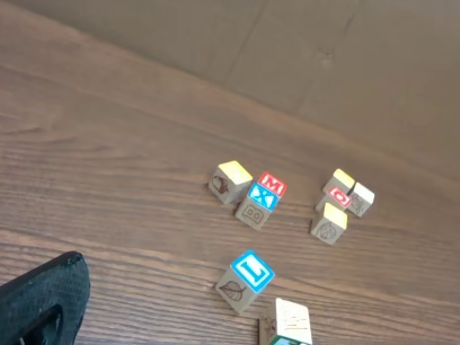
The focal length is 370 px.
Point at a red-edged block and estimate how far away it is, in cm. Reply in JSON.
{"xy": [270, 182], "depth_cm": 40.4}
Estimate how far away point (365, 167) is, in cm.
66.4
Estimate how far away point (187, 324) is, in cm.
26.0
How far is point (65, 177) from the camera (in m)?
0.308
